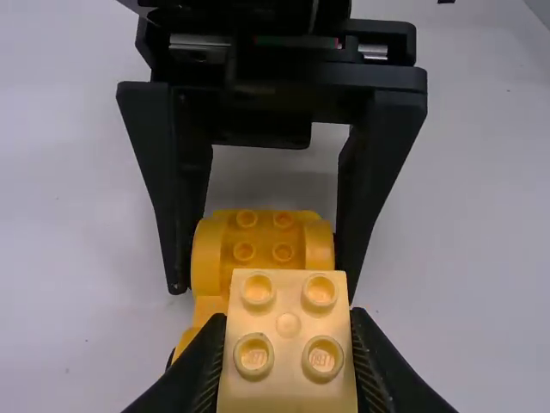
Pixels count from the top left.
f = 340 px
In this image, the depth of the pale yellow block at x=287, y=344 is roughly 8 cm.
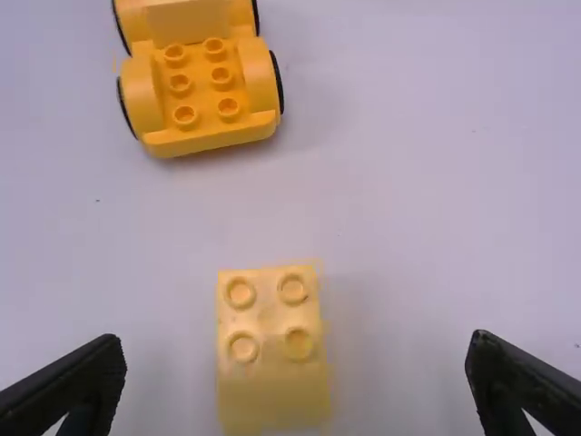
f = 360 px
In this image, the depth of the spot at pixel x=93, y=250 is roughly 13 cm.
